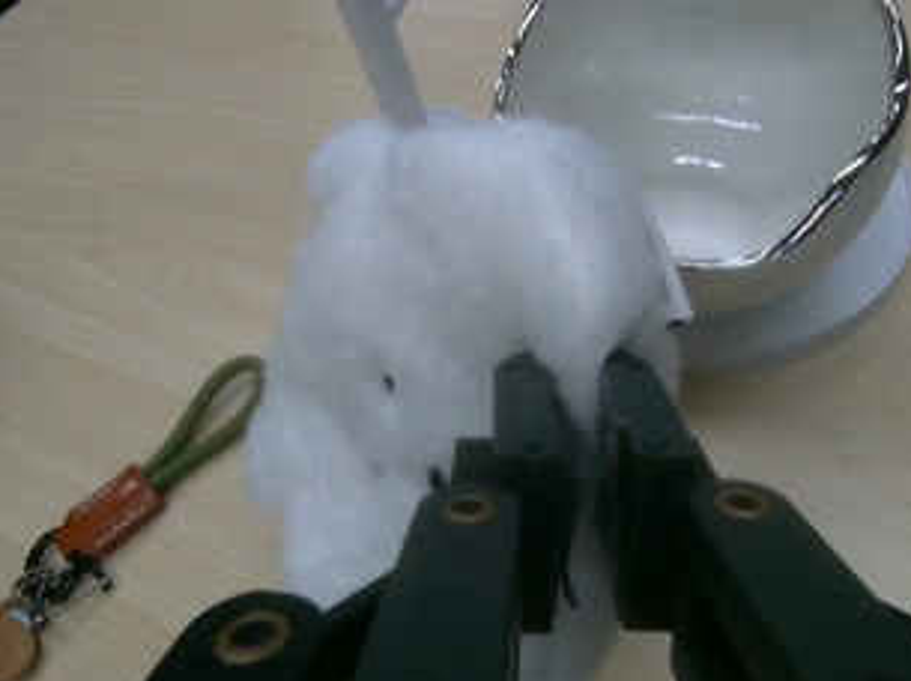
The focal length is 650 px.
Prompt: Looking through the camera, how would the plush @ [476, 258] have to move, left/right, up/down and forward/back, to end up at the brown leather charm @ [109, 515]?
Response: Left: 14.9 cm, then down: 7.9 cm, then forward: 13.3 cm.

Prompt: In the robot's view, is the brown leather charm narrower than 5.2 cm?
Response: Yes.

